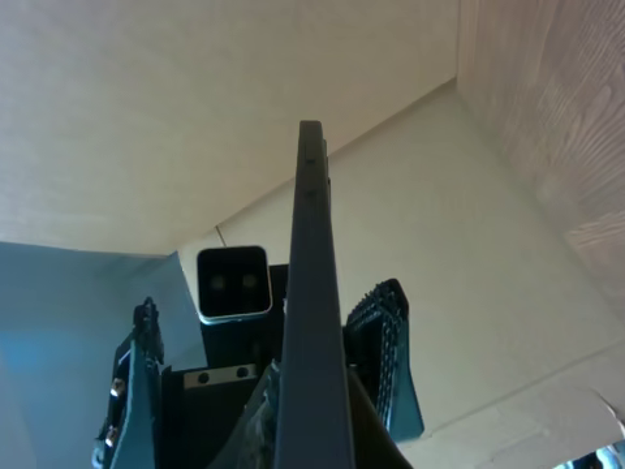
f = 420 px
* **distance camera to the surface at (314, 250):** 9.0 centimetres
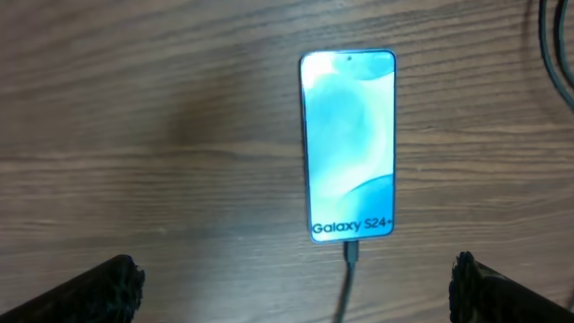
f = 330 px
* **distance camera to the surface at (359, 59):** 25.0 centimetres
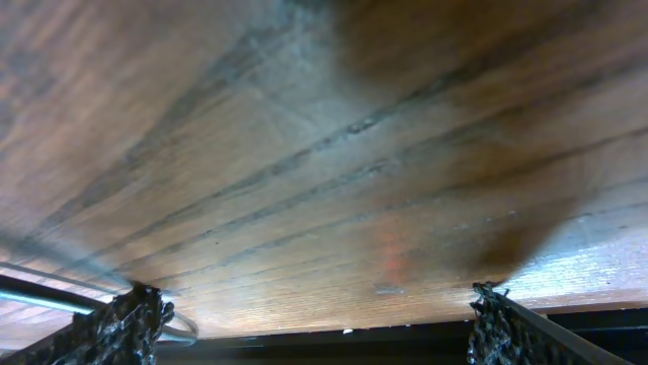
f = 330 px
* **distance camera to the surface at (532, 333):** 7.1 centimetres
